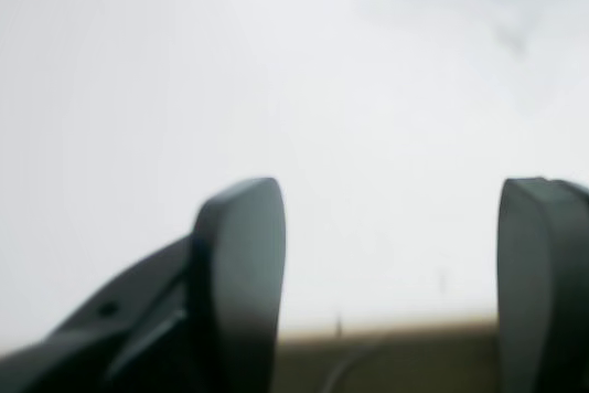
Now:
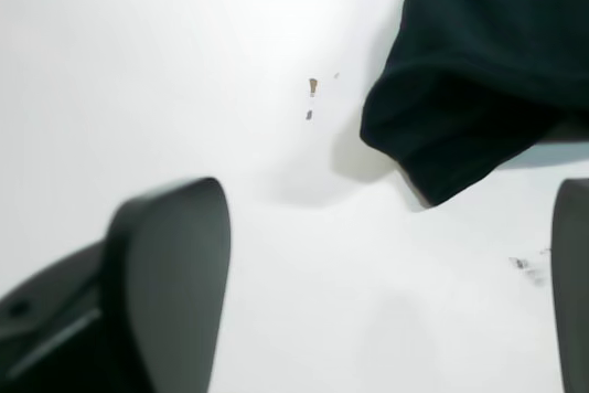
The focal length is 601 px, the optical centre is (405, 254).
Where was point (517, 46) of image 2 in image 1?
out of view
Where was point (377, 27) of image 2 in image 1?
out of view
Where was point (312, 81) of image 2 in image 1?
out of view
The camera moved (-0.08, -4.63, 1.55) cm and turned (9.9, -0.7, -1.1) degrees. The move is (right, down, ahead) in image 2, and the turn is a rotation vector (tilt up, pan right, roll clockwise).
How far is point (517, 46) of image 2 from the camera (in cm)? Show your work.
Same point in image 1: out of view, so can't triangulate
Depth ≈ 20.5 cm
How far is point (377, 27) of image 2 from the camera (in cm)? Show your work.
Same point in image 1: out of view, so can't triangulate
Depth ≈ 26.9 cm
